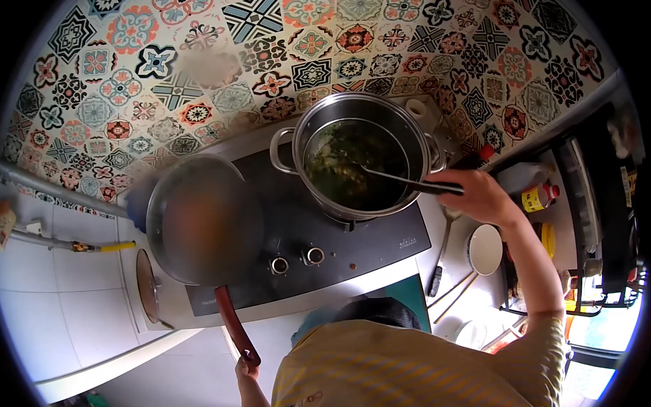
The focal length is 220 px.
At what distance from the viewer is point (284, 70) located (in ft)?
1.41

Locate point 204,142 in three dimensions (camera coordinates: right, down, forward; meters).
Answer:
(-0.362, -0.188, 0.563)

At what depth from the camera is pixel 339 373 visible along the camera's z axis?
0.731ft

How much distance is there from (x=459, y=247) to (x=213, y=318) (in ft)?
2.55

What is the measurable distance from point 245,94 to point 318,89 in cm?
19.5

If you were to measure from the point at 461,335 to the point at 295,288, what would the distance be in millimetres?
576

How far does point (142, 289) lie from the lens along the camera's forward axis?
1.616ft

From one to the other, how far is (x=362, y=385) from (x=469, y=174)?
300mm

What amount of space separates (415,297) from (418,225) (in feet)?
0.69

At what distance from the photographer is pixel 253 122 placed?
1.883 ft

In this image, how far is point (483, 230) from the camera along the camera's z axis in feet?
1.74

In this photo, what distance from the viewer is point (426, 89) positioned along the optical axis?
626 millimetres

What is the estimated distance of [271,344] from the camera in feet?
3.92

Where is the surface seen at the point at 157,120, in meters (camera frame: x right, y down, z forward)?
(-0.414, -0.211, 0.391)

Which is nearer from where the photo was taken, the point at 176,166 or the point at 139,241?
the point at 176,166

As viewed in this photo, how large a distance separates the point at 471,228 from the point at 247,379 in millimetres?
797

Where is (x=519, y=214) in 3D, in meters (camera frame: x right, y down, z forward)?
(0.246, 0.010, 0.193)

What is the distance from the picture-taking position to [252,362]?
33.3cm

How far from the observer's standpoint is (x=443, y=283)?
1.795 ft

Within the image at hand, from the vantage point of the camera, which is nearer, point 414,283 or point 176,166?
point 176,166
